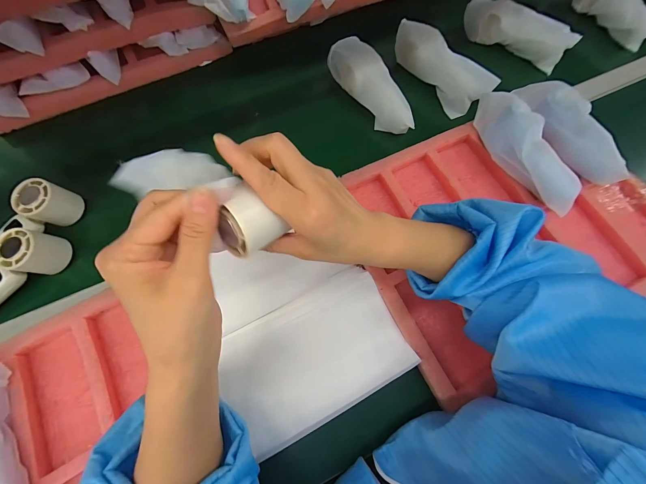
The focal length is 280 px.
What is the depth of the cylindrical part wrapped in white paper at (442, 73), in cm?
50.7
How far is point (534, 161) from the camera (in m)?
0.385
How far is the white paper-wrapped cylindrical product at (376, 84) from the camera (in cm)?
48.8
